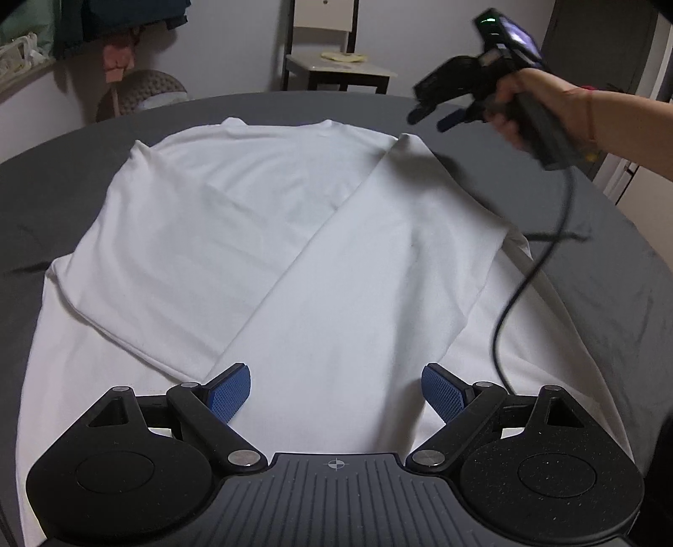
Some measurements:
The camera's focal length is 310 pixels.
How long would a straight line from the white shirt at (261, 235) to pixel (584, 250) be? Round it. 17 inches.
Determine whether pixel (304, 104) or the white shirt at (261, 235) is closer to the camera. The white shirt at (261, 235).
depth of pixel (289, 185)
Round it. 12 inches.
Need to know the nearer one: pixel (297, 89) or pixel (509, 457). Pixel (509, 457).
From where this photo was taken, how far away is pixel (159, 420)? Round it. 3 inches.
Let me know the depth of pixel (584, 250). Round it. 14 inches.
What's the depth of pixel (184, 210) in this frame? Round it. 10 inches.
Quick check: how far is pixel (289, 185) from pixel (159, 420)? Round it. 10 inches.
